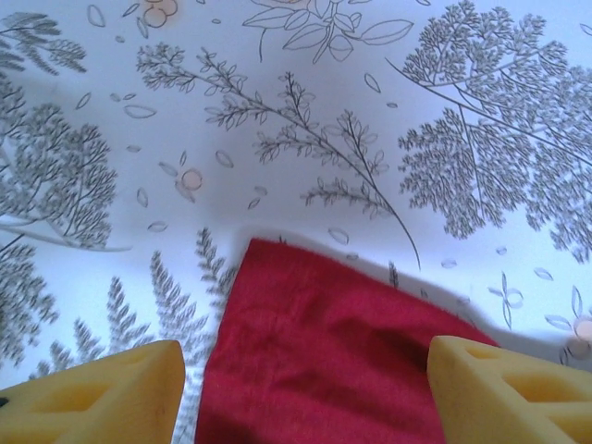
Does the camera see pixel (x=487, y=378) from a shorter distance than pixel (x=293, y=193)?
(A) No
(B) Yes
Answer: (B) Yes
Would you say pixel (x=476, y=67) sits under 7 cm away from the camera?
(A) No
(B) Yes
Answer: (A) No
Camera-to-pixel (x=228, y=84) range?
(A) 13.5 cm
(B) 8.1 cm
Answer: (A) 13.5 cm
